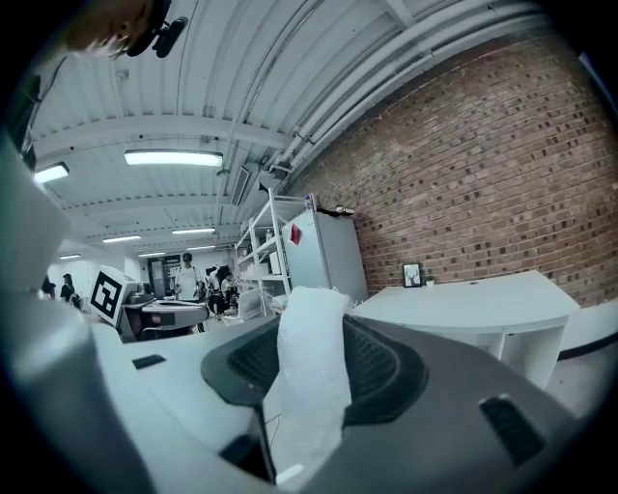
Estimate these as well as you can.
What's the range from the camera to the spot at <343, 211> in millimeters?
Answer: 1316 mm
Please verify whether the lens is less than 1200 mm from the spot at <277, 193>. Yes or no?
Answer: no
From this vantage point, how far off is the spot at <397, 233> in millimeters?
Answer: 1177 mm
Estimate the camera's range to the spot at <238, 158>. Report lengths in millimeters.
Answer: 2028 mm
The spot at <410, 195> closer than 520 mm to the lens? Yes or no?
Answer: no
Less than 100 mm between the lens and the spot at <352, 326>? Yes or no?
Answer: yes
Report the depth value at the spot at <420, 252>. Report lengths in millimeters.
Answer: 1030 mm
